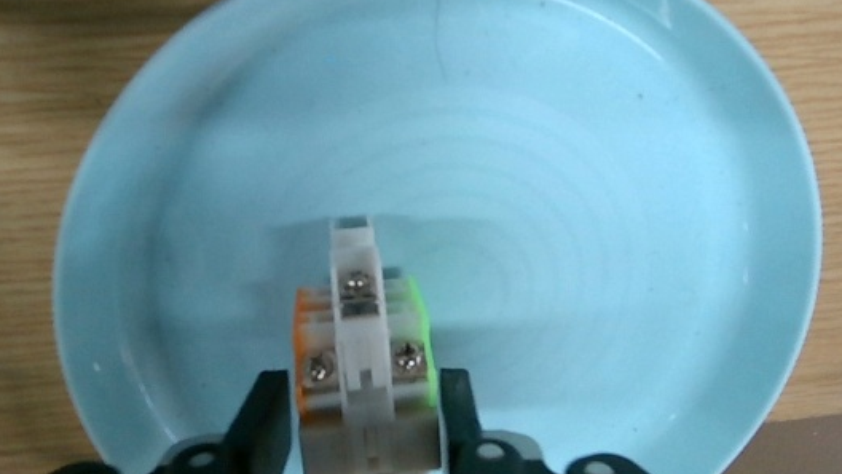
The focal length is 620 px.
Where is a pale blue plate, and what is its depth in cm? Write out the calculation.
Position in the image: (574, 197)
Opposite edges: (71, 192), (820, 222)
Size in the image = √((820 - 71)² + (222 - 192)²) = 750 px
Real size ≈ 18.1 cm
Distance from the camera = focal length · real size / size in the image = 620 · 18.1 / 750 = 15.0 cm
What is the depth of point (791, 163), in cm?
15.4
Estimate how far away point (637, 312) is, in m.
0.175
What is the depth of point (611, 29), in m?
0.146
